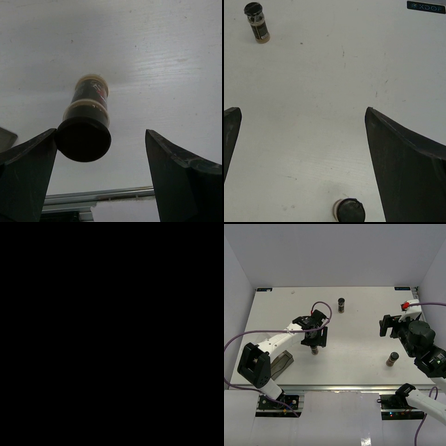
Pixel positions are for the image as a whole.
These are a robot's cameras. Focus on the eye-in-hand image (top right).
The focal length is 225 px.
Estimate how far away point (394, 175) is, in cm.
9.9
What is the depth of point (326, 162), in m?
0.450
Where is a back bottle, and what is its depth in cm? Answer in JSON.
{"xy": [257, 23], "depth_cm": 52.2}
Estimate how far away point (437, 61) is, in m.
0.561
